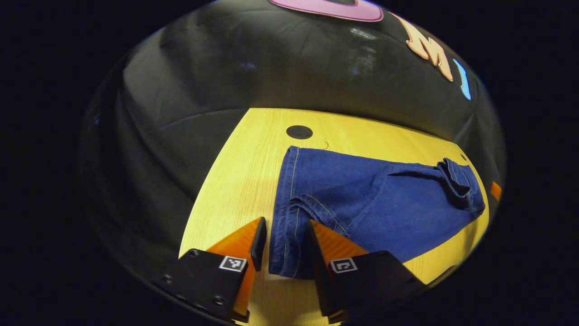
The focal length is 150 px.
Compute the norm of the vector from the cuffs near x=286, y=213 to pixel x=334, y=229. (Unit: inches)
=> 2.1 in
How far does the camera sit from the cuffs near x=286, y=213? (Unit: inches)
=> 5.7 in
Looking at this photo, what's the depth of the round black cap near x=299, y=132? (Unit: inches)
=> 11.3 in
I want to know how far pixel x=334, y=229 is from the camera. (Unit: inches)
=> 5.1 in
Give the depth of pixel x=302, y=191 relative to the camera. (Unit: inches)
=> 6.6 in
